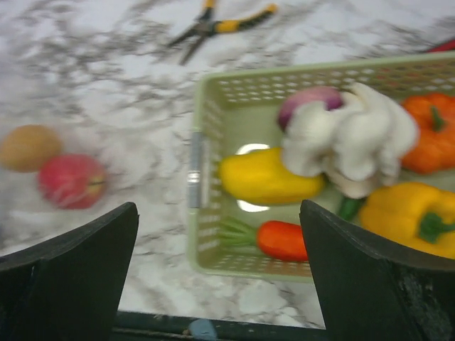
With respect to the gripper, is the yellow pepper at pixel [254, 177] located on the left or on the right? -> right
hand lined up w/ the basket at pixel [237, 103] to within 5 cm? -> no
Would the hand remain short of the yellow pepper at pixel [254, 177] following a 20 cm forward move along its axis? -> no
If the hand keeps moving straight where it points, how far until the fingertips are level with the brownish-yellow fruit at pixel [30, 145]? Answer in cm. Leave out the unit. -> 17.7
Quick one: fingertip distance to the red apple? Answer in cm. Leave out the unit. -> 28.3
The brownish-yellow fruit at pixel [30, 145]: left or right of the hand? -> left
